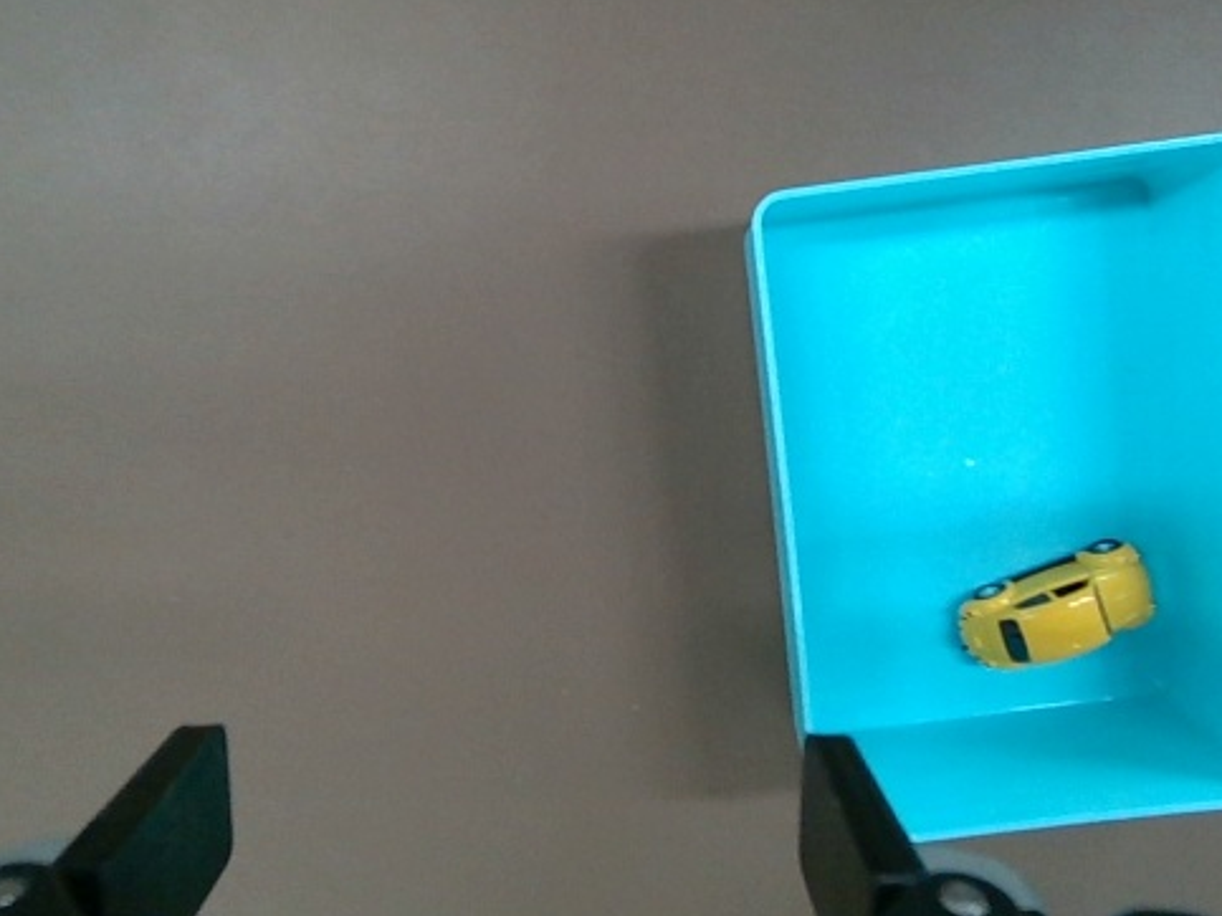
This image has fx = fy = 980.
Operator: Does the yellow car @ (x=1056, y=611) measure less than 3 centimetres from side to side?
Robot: no
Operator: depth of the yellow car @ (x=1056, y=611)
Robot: approximately 52.4 centimetres
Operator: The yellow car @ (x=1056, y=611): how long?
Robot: approximately 10.5 centimetres
